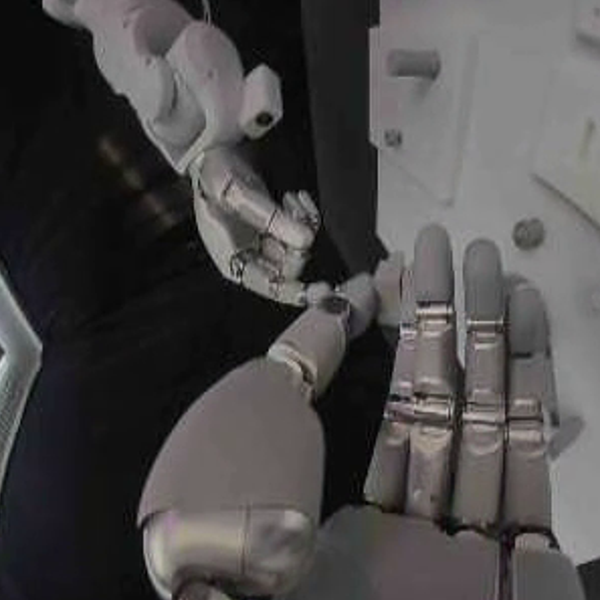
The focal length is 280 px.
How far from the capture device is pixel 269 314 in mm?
1060

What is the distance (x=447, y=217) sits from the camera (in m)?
0.213

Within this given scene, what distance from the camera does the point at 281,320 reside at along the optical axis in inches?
40.11

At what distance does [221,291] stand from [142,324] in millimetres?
420

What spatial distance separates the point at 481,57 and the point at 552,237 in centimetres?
10.2

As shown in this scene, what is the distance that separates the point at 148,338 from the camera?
3.769 feet

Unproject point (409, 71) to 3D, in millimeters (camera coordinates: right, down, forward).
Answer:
(66, -127, 156)

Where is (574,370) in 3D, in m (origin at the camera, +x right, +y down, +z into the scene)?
(0.158, 0.027, 0.104)

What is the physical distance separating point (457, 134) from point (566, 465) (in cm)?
20.3

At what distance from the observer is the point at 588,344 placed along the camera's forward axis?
9.3 centimetres

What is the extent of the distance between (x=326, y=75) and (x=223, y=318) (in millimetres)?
835

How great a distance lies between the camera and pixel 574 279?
9.9 cm

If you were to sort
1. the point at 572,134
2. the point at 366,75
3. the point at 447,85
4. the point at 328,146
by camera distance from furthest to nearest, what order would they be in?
the point at 328,146 → the point at 366,75 → the point at 447,85 → the point at 572,134

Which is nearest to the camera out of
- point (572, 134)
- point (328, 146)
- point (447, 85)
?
point (572, 134)

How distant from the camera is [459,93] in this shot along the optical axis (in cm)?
14.7

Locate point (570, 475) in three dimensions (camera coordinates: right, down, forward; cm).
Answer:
(17.7, 9.0, 10.6)

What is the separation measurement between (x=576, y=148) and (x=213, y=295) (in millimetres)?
1247

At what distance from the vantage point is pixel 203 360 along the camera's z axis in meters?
0.992

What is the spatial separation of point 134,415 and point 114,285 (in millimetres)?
751

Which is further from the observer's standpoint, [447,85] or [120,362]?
[120,362]

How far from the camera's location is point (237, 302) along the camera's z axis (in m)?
1.152

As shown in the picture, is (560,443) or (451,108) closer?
(560,443)

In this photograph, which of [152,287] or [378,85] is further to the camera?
[152,287]
